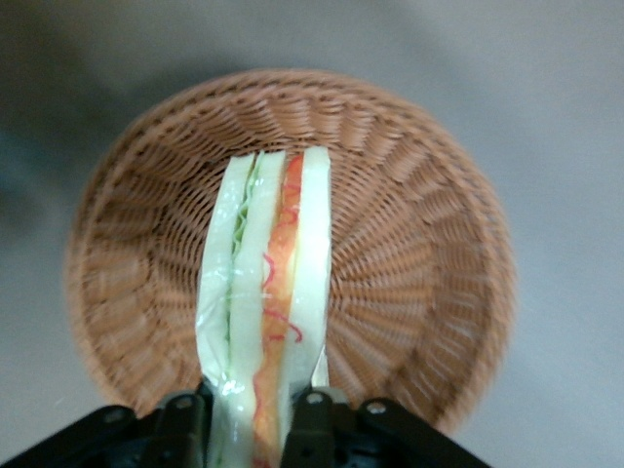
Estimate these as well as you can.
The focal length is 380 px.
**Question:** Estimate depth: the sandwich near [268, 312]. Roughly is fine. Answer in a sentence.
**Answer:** I'd say 0.13 meters.

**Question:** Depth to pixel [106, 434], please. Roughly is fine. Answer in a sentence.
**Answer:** Pixel [106, 434] sits about 0.10 meters away.

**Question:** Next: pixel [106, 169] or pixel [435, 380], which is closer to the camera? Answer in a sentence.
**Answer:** I'd say pixel [106, 169].

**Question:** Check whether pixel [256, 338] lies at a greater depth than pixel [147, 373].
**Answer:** no

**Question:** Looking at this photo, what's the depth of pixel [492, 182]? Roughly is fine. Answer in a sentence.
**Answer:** It's roughly 0.28 meters from the lens.

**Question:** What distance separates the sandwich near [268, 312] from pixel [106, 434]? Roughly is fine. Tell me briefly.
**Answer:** Roughly 0.06 meters.

